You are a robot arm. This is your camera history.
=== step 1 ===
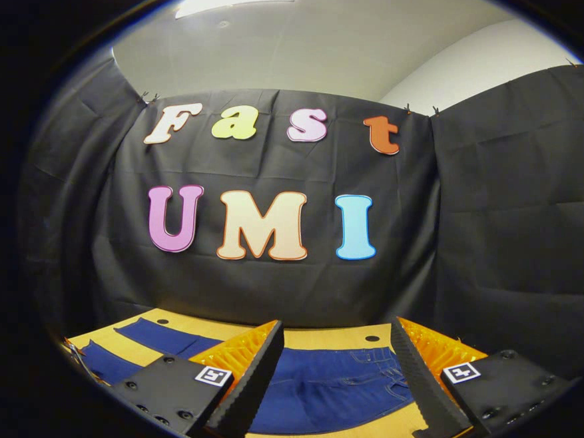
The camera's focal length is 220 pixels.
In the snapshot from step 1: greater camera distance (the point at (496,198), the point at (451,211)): The point at (451,211).
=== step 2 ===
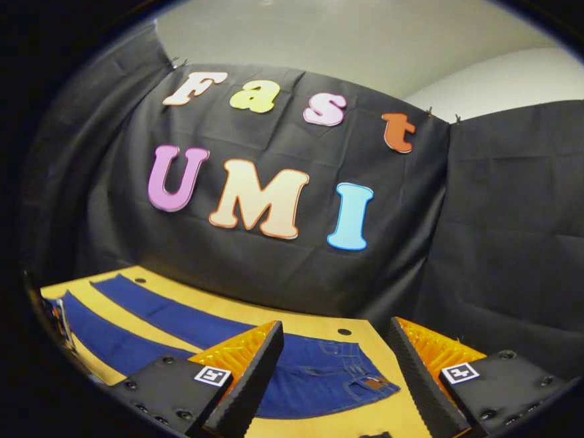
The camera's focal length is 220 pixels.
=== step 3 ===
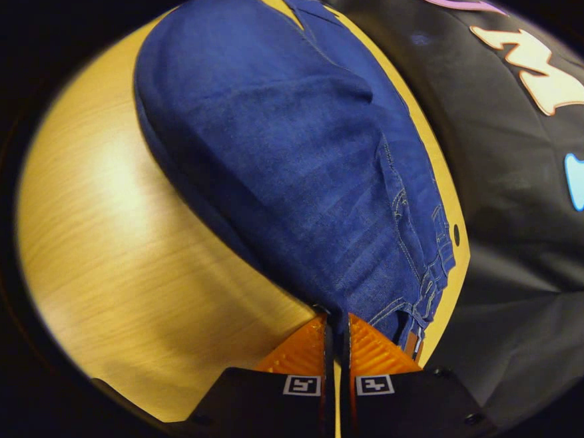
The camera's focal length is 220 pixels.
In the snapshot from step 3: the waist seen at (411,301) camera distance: 17.2 cm.
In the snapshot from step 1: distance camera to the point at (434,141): 87.4 cm.
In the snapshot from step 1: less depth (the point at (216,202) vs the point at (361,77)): The point at (216,202).
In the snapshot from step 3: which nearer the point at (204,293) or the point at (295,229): The point at (204,293).
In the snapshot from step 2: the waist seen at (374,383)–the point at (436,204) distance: 89.4 cm.
